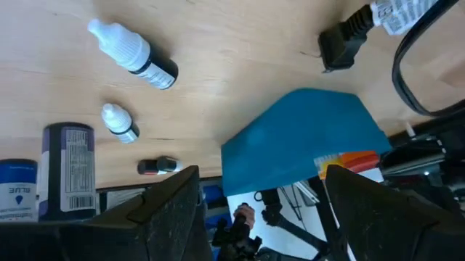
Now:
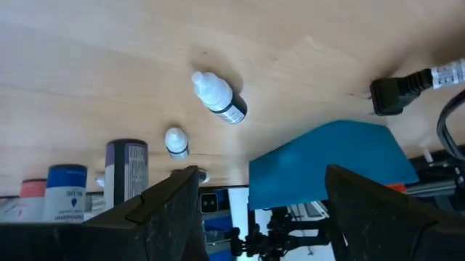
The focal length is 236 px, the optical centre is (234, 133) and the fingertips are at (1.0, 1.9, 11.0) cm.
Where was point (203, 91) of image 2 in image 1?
[105, 43]
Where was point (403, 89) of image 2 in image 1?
[347, 34]
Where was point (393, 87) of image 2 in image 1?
[338, 34]
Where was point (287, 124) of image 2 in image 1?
[244, 96]
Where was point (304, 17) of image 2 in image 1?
out of view
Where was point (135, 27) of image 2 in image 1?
out of view
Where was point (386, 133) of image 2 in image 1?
[355, 101]
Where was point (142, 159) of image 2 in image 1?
[83, 144]
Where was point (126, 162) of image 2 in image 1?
[63, 147]
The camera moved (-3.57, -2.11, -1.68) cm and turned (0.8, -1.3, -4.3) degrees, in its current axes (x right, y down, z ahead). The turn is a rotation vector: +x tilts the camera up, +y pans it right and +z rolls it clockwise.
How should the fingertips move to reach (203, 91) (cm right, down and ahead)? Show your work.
In image 1: (105, 43)
Lens distortion: small
With the camera's turn undone = (105, 43) rotated by (-0.8, 1.3, 4.3) degrees = (119, 39)
Disparity in x = 119 − 203 = -84 px
Pixels from centre = 119 − 234 = -115 px
Depth = (focal length × move right − pixels from centre × move ahead) / disparity = (236 × (-3.57) − (-115) × (-1.68)) / (-84) = (-842.52 − 193.2) / (-84) = -1035.72 / (-84) = 12.3 cm
Right of the camera = (x − centre x) × depth / focal length = (203 − 234) × 12.3 / 236 = -1.6 cm
Down from the camera = (y − centre y) × depth / focal length = (91 − 133) × 12.3 / 236 = -2.2 cm
From the fingertips = (right, down, depth) − fingertips = (-1.6, -2.2, 12.3) − (1.0, 1.9, 11.0) = (-2.6, -4.1, 1.3) cm
Between the fingers? no
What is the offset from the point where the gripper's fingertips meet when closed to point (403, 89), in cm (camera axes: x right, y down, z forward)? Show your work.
In image 1: (347, 34)
Lens distortion: small
With the camera's turn undone = (347, 34) rotated by (-0.8, 1.3, 4.3) degrees = (360, 46)
Disparity in x = 360 − 403 = -43 px
Pixels from centre = 360 − 234 = 126 px
Depth = (focal length × move right − pixels from centre × move ahead) / disparity = (236 × (-3.57) − 126 × (-1.68)) / (-43) = (-842.52 − (-211.68)) / (-43) = -630.84 / (-43) = 14.7 cm
Right of the camera ≈ 10.7 cm
Down from the camera ≈ -2.8 cm
From the fingertips = (right, down, depth) − fingertips = (10.7, -2.8, 14.7) − (1.0, 1.9, 11.0) = (9.7, -4.7, 3.7) cm
Between the fingers? no
